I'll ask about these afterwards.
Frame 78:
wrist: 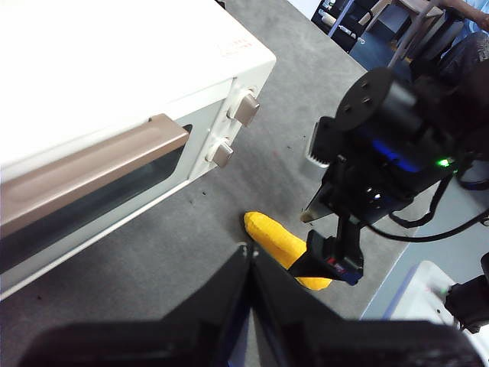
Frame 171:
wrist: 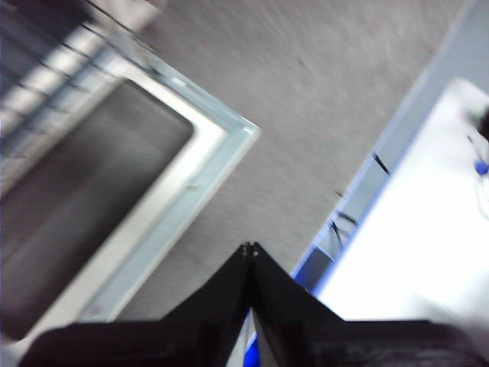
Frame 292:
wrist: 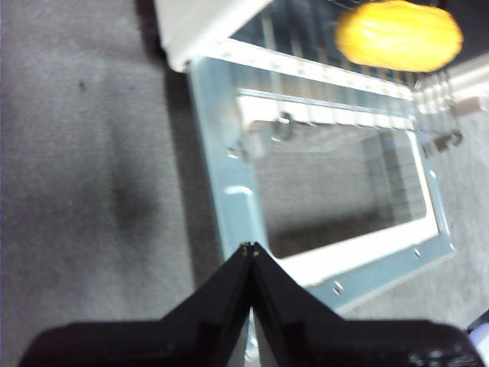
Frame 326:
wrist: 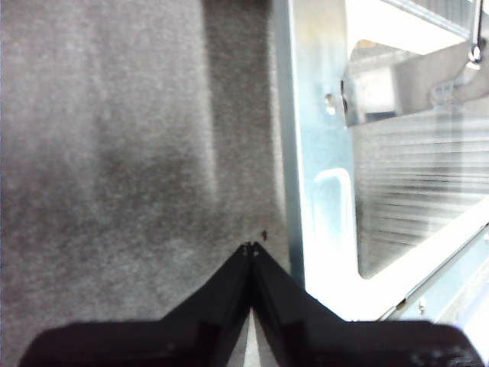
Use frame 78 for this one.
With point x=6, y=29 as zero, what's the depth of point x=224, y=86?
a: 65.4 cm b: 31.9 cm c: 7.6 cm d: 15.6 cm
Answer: c
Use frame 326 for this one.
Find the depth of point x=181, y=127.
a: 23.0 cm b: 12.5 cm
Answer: b
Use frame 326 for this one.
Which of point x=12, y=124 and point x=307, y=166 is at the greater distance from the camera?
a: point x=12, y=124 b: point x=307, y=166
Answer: b
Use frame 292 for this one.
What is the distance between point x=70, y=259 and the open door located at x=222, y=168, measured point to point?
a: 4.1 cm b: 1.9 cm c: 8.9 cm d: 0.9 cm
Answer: c
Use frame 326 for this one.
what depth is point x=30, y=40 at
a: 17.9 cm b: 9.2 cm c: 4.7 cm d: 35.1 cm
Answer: b
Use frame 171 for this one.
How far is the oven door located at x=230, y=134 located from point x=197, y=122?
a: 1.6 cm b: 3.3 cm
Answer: b
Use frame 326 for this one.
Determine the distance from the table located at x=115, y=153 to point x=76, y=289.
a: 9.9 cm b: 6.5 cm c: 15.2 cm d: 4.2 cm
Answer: d
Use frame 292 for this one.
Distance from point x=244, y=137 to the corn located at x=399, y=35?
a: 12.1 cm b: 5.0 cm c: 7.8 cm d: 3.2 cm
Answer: a
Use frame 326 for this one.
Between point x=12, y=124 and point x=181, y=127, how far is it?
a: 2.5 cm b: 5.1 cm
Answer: b
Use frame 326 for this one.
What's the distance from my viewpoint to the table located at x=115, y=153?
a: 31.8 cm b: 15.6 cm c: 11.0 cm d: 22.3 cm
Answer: c
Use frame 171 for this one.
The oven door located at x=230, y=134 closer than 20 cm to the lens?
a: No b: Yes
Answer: a
